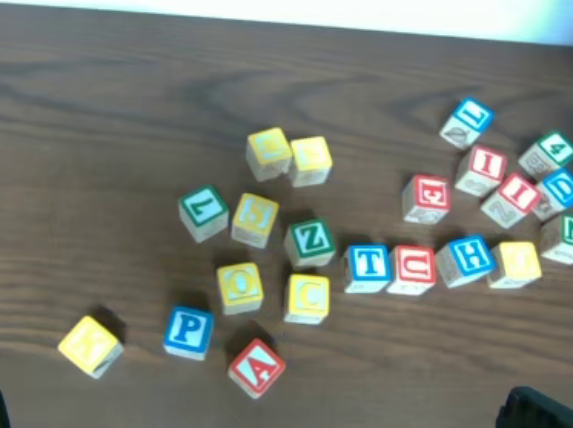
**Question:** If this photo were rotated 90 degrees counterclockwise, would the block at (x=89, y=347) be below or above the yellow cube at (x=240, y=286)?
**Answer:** below

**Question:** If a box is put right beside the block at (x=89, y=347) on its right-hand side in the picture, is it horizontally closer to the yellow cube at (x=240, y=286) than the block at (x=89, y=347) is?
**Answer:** yes

